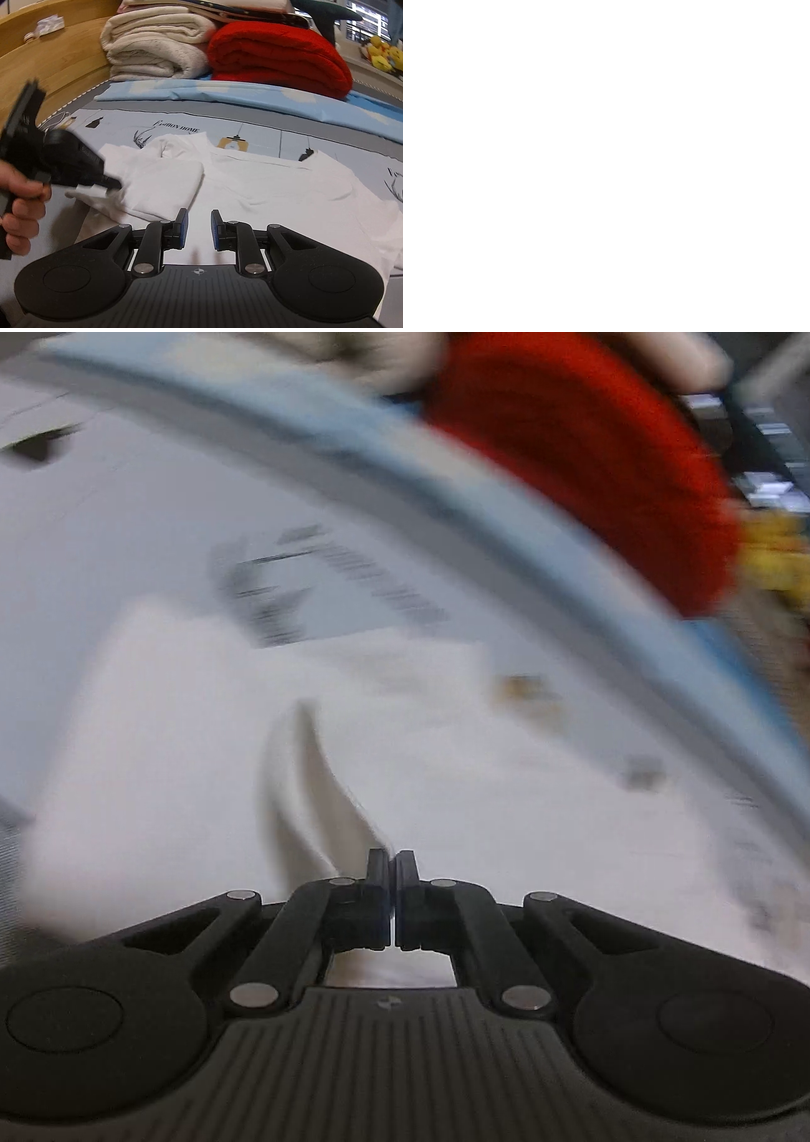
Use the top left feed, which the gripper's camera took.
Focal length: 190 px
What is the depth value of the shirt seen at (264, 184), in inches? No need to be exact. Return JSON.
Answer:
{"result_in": 12}
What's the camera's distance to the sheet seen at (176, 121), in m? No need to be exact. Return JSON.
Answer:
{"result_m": 0.48}
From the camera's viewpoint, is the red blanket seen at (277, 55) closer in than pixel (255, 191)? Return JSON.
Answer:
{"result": false}
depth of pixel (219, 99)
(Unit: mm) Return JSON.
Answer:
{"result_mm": 544}
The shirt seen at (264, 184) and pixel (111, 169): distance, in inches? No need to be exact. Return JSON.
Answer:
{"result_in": 11}
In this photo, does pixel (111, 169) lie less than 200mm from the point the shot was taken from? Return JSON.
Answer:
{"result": false}
